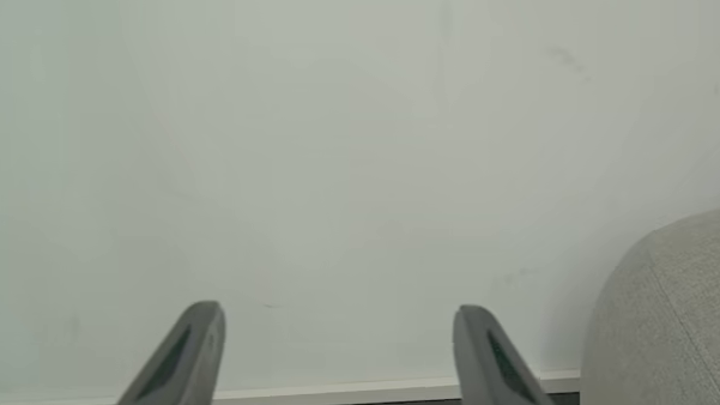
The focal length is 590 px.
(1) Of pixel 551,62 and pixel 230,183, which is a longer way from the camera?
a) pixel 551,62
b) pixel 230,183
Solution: b) pixel 230,183
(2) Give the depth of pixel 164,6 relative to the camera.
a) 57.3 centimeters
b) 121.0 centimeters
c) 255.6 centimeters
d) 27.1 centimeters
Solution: a) 57.3 centimeters
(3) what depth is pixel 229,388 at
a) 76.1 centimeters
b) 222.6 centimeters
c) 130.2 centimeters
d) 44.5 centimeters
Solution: a) 76.1 centimeters
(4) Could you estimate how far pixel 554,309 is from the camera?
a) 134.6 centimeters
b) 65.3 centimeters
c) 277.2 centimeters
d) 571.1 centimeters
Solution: b) 65.3 centimeters
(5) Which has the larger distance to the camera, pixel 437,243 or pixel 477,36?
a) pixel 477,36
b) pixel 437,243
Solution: b) pixel 437,243
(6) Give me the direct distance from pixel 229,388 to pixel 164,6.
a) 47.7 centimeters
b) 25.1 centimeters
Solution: a) 47.7 centimeters
